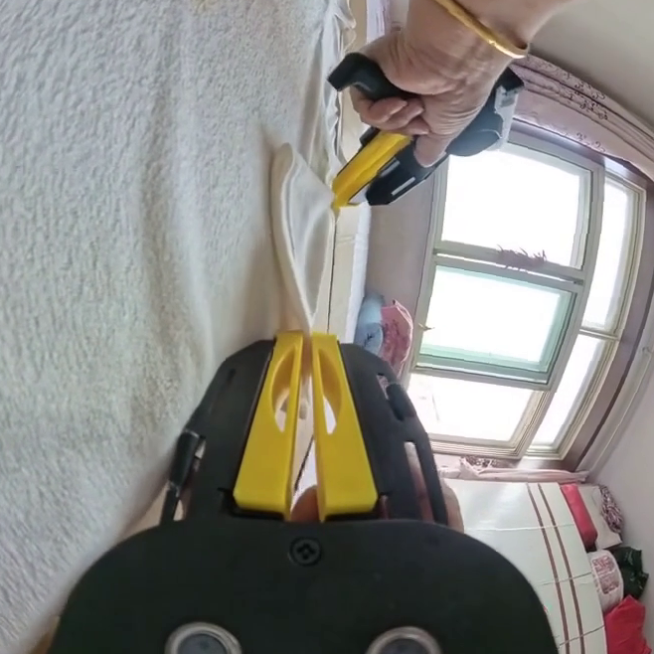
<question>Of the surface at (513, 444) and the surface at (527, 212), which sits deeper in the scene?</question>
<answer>the surface at (513, 444)</answer>
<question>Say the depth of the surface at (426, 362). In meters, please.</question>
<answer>2.90 m</answer>
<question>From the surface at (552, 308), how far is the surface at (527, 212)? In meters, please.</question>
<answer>1.06 m</answer>
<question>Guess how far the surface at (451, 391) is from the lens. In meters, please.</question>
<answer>2.99 m</answer>
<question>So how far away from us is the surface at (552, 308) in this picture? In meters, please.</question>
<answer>2.51 m</answer>
